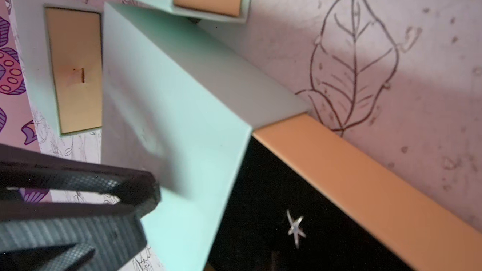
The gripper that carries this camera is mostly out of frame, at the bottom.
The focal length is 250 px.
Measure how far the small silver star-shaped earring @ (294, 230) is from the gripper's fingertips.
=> 2.2 centimeters.
